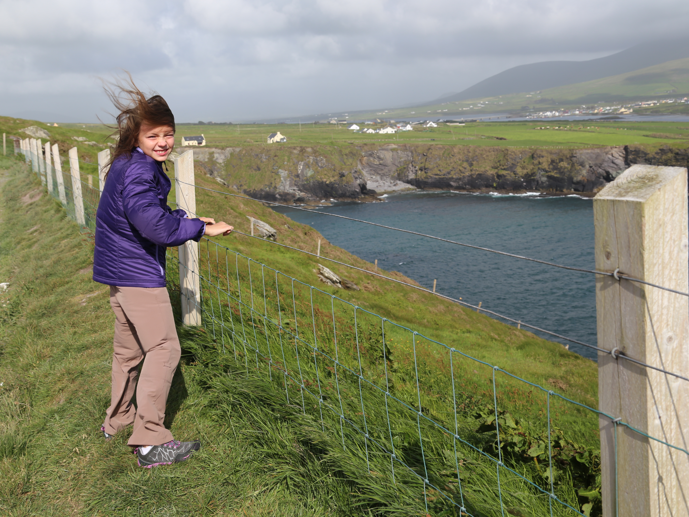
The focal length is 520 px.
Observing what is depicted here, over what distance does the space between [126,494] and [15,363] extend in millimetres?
3159

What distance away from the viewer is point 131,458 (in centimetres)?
406

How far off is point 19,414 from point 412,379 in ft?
21.0

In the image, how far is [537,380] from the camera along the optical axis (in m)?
17.7

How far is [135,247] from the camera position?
12.3 ft

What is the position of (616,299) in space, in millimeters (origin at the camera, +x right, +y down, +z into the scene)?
(1034, 158, 1978)

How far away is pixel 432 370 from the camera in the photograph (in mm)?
11977

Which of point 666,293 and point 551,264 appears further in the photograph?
point 551,264

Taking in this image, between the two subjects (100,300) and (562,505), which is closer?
(562,505)

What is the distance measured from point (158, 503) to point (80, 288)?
17.5 ft

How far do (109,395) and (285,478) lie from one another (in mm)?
2193

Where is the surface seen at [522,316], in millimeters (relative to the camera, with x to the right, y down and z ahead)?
(14629, 4796, 42568)

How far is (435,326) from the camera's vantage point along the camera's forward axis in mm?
23956

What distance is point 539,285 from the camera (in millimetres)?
51170

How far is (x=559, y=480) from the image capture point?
11.7ft

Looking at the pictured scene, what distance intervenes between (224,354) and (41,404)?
185cm

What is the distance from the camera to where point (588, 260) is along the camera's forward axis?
5905cm

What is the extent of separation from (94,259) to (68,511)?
5.85 ft

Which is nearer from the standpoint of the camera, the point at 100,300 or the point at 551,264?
the point at 551,264

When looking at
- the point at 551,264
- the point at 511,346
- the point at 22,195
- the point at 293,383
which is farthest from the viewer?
the point at 511,346

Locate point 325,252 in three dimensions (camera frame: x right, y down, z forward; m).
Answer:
(-1.22, -0.41, 32.89)

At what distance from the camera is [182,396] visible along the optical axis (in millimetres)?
4767

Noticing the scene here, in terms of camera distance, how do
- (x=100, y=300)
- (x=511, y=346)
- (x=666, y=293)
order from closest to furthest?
(x=666, y=293)
(x=100, y=300)
(x=511, y=346)
